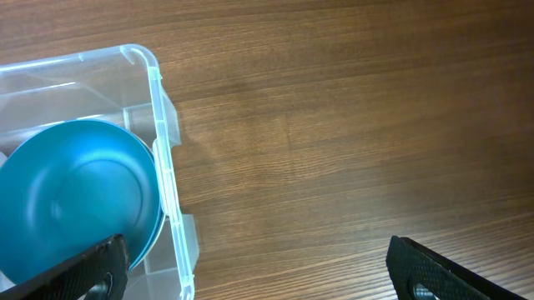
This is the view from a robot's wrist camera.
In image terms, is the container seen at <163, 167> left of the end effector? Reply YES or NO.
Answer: YES
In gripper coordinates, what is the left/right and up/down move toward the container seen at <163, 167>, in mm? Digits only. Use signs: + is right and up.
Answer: (-100, -54)
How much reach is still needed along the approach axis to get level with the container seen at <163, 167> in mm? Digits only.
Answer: 159
